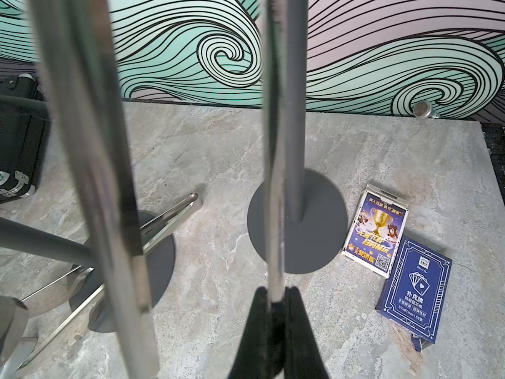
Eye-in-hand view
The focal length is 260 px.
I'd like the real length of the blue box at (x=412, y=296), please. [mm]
approx. 91 mm
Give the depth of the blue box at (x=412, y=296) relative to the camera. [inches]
approx. 11.9 in
